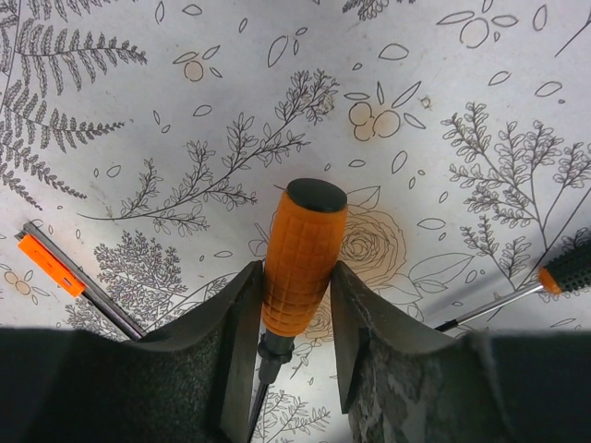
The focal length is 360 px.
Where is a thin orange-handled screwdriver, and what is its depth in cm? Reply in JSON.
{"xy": [51, 263], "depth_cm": 17.7}
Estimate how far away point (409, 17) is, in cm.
11.1
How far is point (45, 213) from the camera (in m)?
0.173
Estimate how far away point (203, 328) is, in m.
0.080
